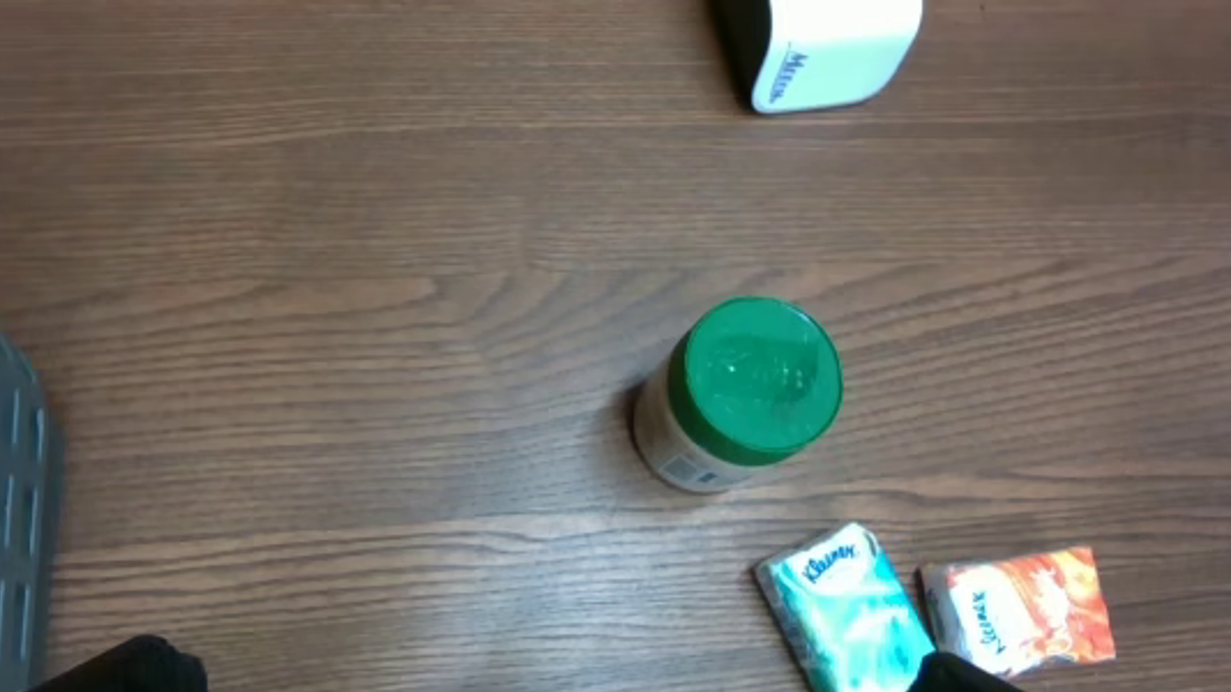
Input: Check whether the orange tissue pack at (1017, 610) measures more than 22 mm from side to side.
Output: Yep
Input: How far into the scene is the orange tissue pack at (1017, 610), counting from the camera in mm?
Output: Looks like 334 mm.
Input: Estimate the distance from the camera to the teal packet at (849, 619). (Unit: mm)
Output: Approximately 325 mm.
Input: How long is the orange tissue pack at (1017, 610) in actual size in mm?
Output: 78 mm end to end.
